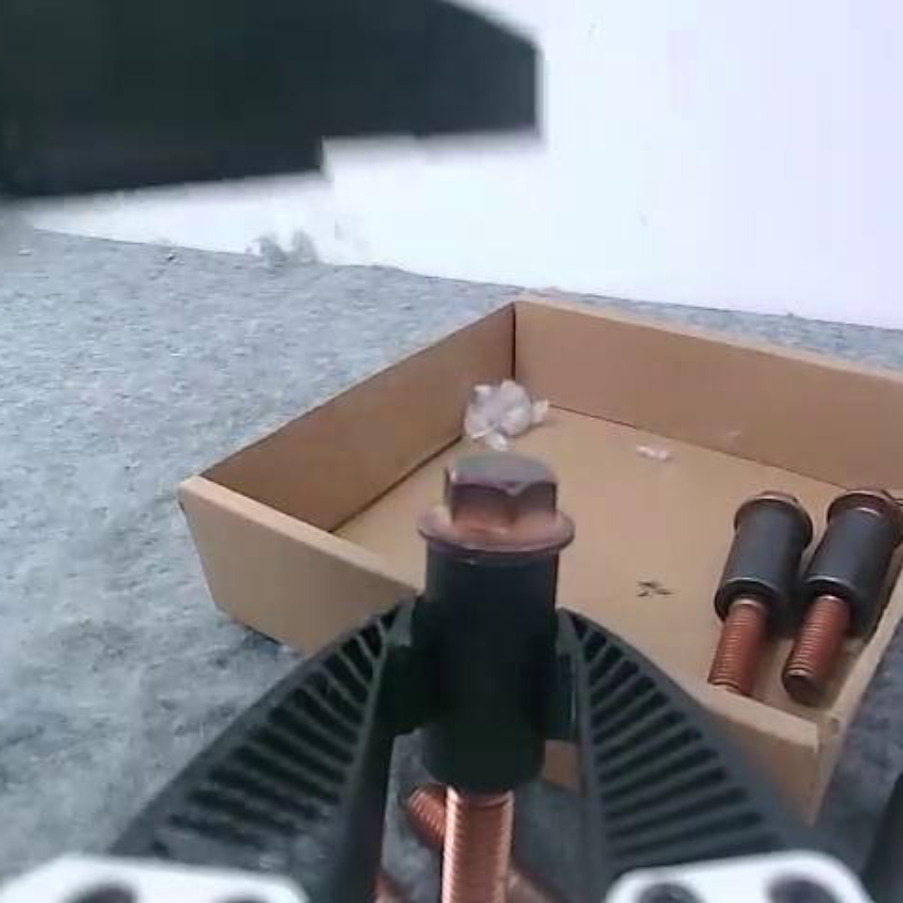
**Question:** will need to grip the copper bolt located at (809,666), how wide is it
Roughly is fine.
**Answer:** roughly 1 centimeter

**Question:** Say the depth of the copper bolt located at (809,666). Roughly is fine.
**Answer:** roughly 19 centimeters

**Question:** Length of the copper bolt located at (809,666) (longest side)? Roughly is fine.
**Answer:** roughly 3 centimeters

